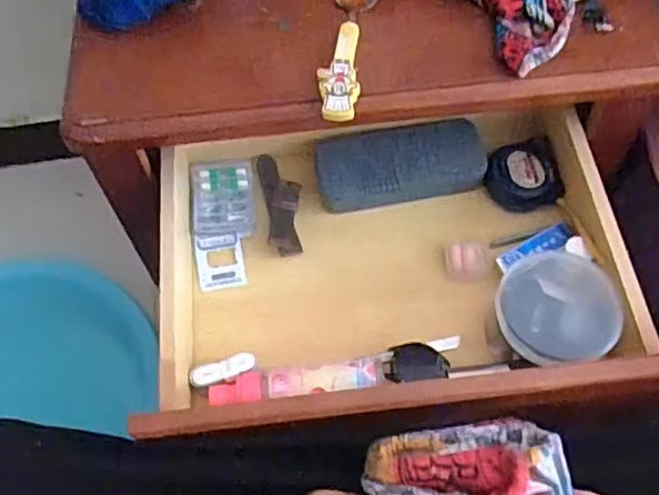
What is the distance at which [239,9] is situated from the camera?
0.560m

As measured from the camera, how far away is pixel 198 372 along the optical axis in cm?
53.5

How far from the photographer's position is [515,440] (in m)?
0.391

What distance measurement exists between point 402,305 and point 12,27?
2.697 ft

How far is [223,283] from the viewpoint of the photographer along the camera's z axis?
599mm

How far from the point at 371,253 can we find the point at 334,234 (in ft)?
0.126

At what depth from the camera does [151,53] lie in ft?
1.726

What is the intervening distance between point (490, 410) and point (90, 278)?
58.6 centimetres

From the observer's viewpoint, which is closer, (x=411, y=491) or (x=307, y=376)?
(x=411, y=491)

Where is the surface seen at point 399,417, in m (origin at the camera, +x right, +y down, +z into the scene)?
(0.054, 0.130, 0.503)

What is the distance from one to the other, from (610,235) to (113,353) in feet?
2.095

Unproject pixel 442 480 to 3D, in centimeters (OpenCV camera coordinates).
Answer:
(6.5, 13.3, 37.8)

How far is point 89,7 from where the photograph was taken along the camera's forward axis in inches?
21.23

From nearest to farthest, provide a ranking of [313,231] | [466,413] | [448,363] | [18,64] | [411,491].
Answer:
[411,491] → [466,413] → [448,363] → [313,231] → [18,64]

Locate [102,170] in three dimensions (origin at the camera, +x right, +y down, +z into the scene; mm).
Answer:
(-193, -65, 559)

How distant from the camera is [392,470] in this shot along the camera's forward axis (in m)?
0.388

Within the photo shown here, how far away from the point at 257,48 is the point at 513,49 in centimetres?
20.0

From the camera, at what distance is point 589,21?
52.9cm

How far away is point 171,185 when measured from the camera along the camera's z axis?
569mm

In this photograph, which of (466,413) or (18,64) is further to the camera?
(18,64)

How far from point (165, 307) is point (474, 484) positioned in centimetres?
26.9

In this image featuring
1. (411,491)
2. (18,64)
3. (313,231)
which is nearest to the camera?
(411,491)

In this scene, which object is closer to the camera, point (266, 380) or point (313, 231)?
point (266, 380)
